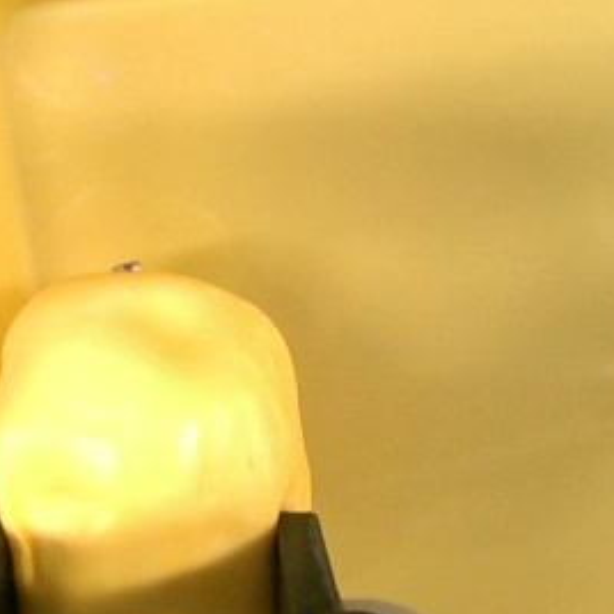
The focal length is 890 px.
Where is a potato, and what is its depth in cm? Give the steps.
Position in the image: (138, 486)
Endpoints: (7, 538), (289, 502)
Size in the image = √((289 - 7)² + (538 - 502)²) = 284 px
True size ≈ 4.9 cm
Distance = focal length × true size / size in the image = 890 × 4.9 / 284 = 15.4 cm
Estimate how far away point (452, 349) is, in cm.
22.1
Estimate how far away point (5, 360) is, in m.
0.158
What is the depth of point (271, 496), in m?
0.155
